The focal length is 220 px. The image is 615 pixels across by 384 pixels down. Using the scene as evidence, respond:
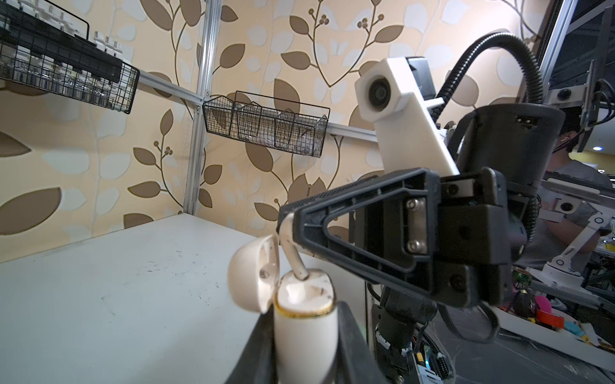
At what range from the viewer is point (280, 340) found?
0.233ft

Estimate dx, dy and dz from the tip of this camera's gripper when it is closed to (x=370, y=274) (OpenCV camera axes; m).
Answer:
(0.032, -0.012, 0.012)

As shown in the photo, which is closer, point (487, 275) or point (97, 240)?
point (487, 275)

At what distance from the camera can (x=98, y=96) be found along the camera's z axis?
39.3 centimetres

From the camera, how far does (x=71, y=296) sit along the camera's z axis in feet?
1.24

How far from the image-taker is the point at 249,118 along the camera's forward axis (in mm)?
742

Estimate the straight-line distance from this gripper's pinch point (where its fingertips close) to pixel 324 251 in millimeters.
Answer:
27

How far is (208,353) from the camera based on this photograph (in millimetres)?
334

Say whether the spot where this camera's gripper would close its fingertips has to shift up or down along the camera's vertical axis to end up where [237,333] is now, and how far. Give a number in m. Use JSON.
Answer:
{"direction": "down", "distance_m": 0.184}

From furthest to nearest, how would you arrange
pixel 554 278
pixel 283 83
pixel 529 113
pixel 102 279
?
pixel 554 278
pixel 283 83
pixel 102 279
pixel 529 113

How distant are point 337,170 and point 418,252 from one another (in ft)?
2.09

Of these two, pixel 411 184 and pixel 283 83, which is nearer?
pixel 411 184

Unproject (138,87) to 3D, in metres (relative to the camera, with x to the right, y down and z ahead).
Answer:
(-0.479, -0.278, 0.608)

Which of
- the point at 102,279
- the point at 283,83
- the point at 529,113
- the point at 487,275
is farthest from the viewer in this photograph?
the point at 283,83

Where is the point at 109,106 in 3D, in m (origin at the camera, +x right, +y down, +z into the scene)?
(-0.380, -0.155, 0.412)

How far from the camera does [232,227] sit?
870mm

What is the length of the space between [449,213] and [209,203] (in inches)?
35.72

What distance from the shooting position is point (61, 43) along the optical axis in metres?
0.33

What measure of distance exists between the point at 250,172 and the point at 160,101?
1.147ft

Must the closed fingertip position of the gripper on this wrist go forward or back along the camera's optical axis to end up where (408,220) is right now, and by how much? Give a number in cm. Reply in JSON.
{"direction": "forward", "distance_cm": 2.8}

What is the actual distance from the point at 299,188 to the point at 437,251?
677 mm

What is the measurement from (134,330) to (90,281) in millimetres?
172

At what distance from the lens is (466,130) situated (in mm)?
192

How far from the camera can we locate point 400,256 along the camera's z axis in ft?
0.39

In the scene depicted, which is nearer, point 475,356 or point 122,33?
point 475,356

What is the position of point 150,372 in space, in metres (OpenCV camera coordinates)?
(-0.214, 0.230, 0.293)

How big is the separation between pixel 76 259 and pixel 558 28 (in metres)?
1.25
